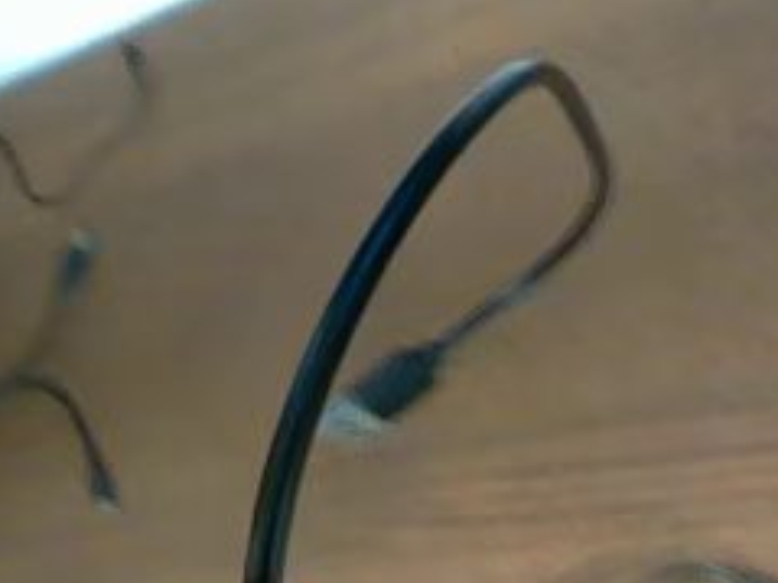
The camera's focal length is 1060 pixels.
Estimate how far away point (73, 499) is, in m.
0.678
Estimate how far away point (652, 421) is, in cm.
49.7
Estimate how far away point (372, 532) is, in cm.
55.6
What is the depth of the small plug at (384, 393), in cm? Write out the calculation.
Actual span ≈ 7.3 cm
Endpoints: (336, 435), (435, 350)
Apparent span = √((435 − 336)² + (435 − 350)²) = 130 px
Depth = focal length × actual span ÷ apparent span = 1060 × 7.3 ÷ 130 = 59.5 cm
